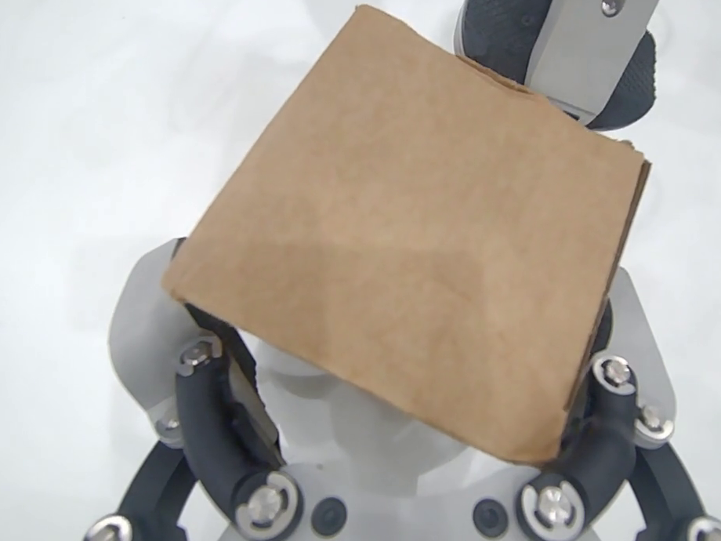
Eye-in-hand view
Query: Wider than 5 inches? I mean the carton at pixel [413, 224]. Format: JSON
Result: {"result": false}
